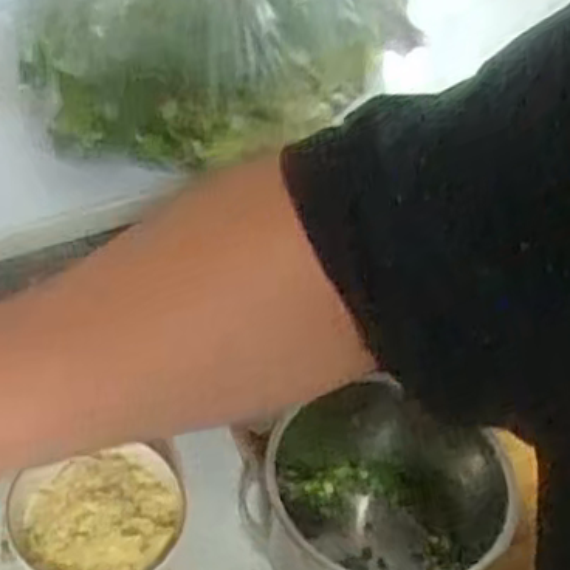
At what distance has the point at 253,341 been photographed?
0.416m

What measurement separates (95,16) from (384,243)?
196 mm

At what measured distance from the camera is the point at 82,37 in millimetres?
494

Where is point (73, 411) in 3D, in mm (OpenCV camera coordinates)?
(-84, 50, 390)

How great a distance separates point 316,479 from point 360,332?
27.2 cm

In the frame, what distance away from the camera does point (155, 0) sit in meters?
0.500

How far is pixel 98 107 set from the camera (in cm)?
52.1

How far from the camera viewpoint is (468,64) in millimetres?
854

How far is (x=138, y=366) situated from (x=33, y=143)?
0.697ft

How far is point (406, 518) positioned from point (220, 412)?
0.279 metres

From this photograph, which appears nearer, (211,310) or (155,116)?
(211,310)

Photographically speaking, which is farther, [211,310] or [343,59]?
[343,59]

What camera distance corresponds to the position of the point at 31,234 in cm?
51.4

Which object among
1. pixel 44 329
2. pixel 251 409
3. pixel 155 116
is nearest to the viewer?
pixel 44 329

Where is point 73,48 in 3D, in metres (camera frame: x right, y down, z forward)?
(-0.109, -0.122, 0.511)

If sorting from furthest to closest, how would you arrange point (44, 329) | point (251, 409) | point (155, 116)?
1. point (155, 116)
2. point (251, 409)
3. point (44, 329)

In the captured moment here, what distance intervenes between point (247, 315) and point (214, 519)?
0.305m

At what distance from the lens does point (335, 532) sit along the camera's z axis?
0.651 metres

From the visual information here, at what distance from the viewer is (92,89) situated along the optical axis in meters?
0.512

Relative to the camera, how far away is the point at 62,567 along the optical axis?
1.987 feet

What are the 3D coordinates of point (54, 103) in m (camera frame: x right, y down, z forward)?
(-0.121, -0.096, 0.518)

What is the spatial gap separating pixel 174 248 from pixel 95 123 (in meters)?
0.150
